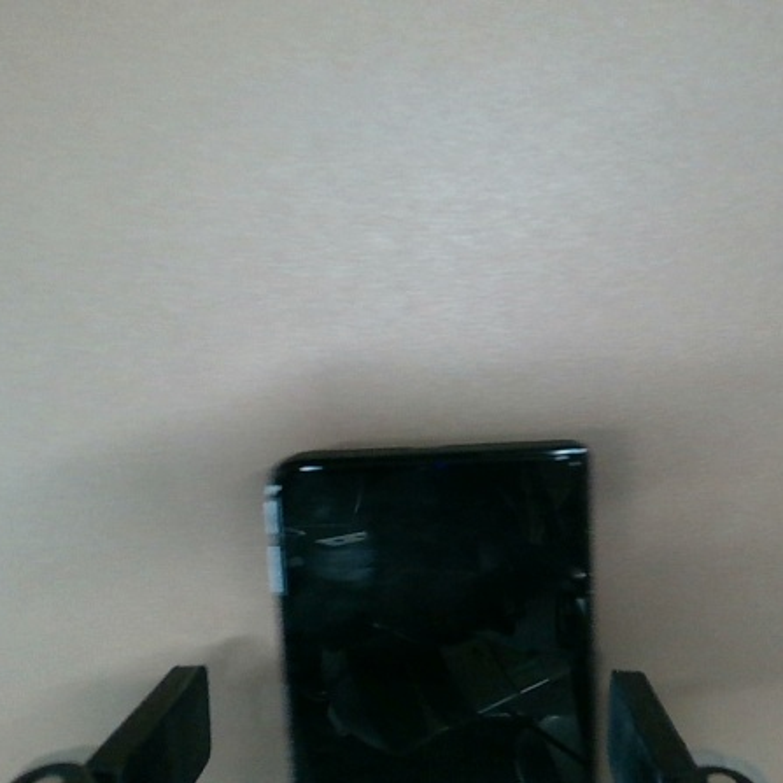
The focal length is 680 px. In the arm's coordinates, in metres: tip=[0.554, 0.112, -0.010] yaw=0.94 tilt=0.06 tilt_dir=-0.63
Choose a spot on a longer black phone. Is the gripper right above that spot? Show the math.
Longer black phone: pixel (431, 640)
Where the gripper would land: (411, 684)
Offset right in the picture ≈ 0.006 m
Offset up in the picture ≈ 0.019 m
Picture right, in the arm's axes = (cos(yaw), sin(yaw)) = (cos(0.94), sin(0.94)) = (0.590, 0.808)
Picture up, in the arm's axes = (-sin(yaw), cos(yaw)) = (-0.808, 0.590)
Move = offset right * picture right + offset up * picture up = 0.006 * (0.590, 0.808) + 0.019 * (-0.808, 0.590) = (-0.012, 0.016) m
Target = tip + move = (0.554, 0.112) + (-0.012, 0.016) = (0.542, 0.128) m
Length of the move = sqrt((-0.012)^2 + 0.016^2) = 0.02000 m
Lined up (within 0.02 m)? 0.02000 >= 0.02, so no
